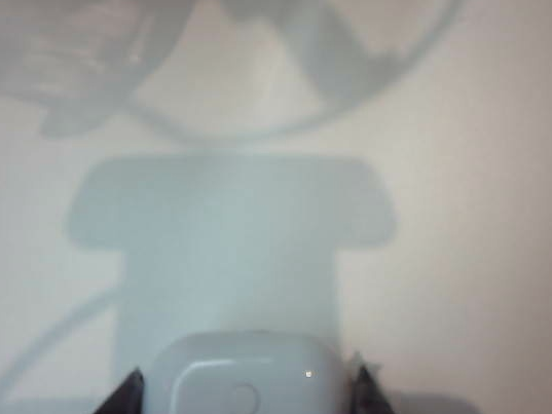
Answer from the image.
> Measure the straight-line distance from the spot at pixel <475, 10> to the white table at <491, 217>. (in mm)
About 61 millimetres apart.
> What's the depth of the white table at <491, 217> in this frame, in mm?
Depth: 112 millimetres.
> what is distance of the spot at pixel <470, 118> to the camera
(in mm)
Roughly 120 millimetres.
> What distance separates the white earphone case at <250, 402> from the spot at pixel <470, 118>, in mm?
The distance is about 88 millimetres.
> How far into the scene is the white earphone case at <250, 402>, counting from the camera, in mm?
Roughly 84 millimetres.
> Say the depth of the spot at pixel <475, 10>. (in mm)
I'd estimate 130 millimetres.
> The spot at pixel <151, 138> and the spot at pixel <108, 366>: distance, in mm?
I get 56 millimetres.
